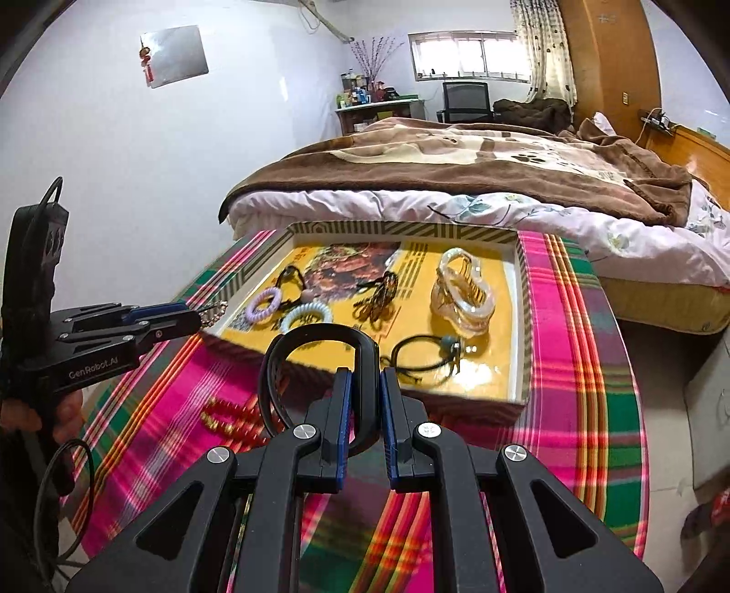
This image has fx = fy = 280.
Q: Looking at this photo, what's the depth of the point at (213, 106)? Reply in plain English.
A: The range from the camera to the point at (213, 106) is 45.2 inches.
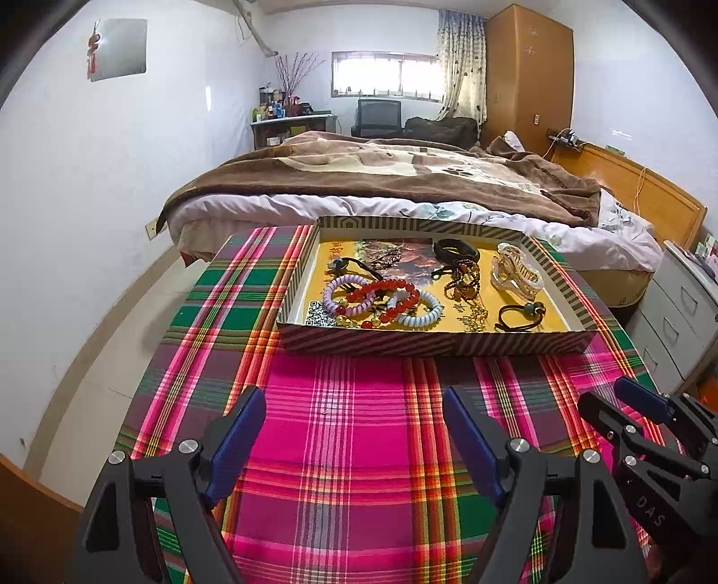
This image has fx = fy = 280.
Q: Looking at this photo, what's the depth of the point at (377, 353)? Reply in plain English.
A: The range from the camera to the point at (377, 353) is 9.2 inches.
